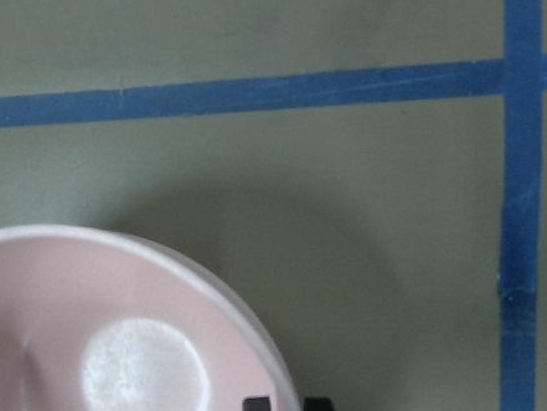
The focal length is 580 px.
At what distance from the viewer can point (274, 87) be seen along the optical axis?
0.172 meters

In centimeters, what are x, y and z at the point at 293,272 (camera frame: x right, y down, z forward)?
(0.6, 2.1, 17.6)

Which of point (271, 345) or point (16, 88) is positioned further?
point (16, 88)

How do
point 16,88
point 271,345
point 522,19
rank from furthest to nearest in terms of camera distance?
1. point 16,88
2. point 522,19
3. point 271,345

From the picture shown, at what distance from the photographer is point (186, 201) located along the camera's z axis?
179mm

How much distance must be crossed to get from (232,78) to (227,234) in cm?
4.7

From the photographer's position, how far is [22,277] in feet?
0.518

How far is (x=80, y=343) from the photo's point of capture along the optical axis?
0.178m

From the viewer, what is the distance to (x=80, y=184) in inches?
7.21

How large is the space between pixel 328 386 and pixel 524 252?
0.070 m

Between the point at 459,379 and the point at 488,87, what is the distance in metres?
0.085

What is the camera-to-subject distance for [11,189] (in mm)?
187

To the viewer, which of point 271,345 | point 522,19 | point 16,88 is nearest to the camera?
point 271,345

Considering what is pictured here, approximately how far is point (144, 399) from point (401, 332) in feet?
0.273

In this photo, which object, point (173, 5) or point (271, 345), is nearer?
point (271, 345)

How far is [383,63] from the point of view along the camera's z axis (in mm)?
168

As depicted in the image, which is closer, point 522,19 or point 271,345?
point 271,345

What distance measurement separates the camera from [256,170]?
175 millimetres

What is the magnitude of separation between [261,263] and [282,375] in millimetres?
52

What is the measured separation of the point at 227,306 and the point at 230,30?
0.277 ft

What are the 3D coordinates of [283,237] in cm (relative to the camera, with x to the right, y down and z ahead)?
(0.3, 1.0, 17.6)

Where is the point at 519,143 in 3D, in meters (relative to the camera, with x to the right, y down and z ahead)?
(0.068, -0.017, 0.165)

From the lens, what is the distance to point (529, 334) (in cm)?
16.9
